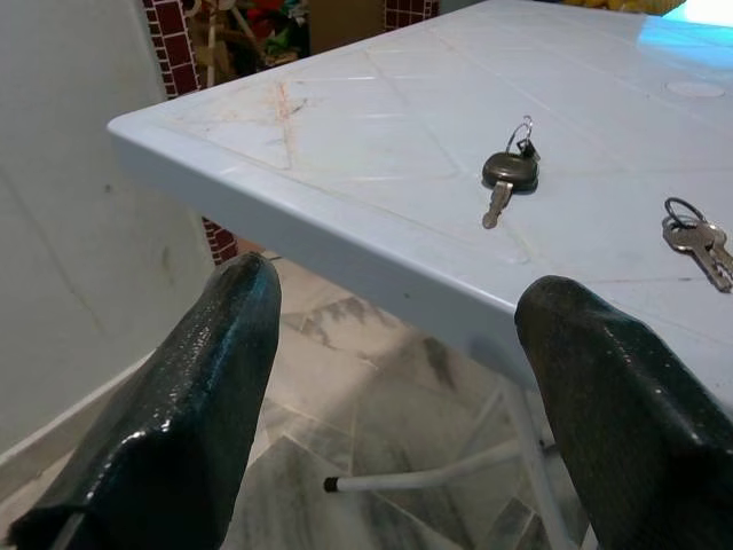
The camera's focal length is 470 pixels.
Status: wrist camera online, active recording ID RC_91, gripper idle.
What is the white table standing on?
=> It is standing on a marble-patterned tiled floor.
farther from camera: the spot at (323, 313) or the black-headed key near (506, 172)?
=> The spot at (323, 313) is more distant.
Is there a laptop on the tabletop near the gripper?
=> No, there is no laptop there.
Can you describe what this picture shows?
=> Two dark gripper fingers reach toward the corner of a white table with keys lying on it, above a marble-patterned floor.
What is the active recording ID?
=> RC_91
